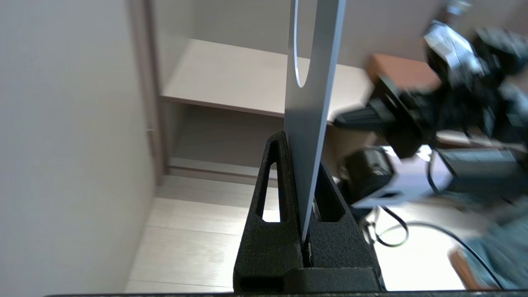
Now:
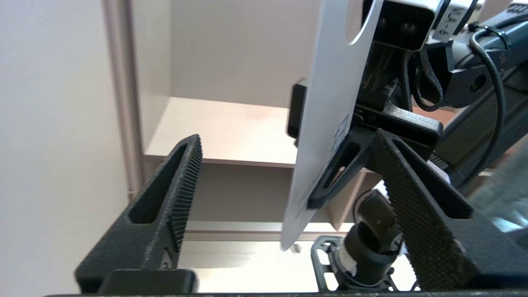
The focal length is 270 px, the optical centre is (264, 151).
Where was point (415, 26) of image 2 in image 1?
moved
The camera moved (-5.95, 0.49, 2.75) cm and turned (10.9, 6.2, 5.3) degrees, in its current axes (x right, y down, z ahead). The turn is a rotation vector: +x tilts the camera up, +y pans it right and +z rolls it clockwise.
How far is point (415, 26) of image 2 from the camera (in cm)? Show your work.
In image 1: it moved, so can't triangulate
Depth ≈ 18.9 cm
